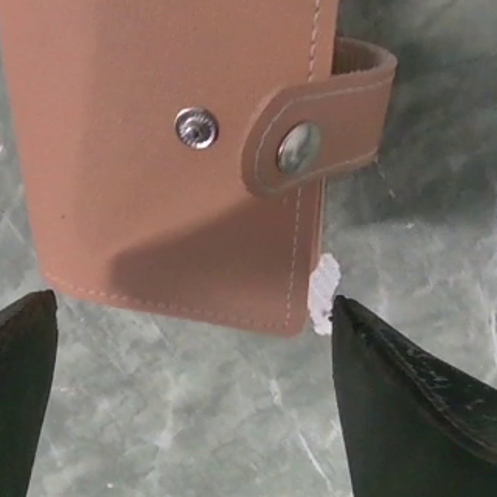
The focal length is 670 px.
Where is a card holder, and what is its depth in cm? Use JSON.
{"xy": [191, 92], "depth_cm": 12.9}
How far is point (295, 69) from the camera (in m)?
0.122
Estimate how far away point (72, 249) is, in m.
0.160
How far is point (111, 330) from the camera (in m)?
0.212
